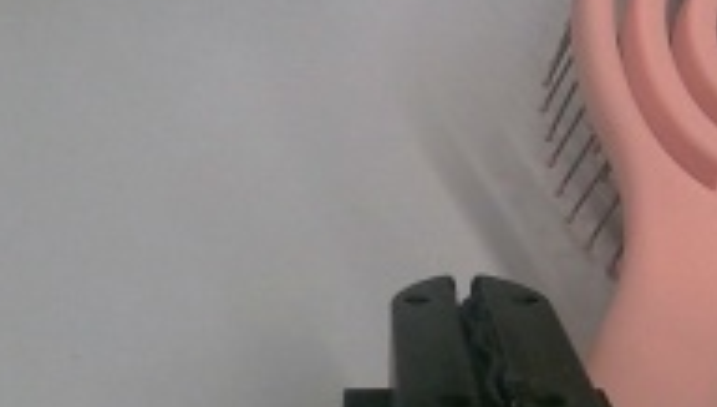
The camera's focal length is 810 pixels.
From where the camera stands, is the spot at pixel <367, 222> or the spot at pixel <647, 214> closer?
spot at pixel <647, 214>
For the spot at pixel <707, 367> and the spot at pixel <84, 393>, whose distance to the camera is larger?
spot at pixel <84, 393>
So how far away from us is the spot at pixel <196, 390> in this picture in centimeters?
13.0
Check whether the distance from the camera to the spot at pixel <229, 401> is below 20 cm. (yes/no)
Yes
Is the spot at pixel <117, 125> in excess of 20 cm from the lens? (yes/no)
No
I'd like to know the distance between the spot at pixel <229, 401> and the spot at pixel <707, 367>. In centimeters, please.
7.3
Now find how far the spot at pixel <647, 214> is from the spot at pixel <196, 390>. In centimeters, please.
7.5
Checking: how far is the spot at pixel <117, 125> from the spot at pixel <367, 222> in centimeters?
5.3
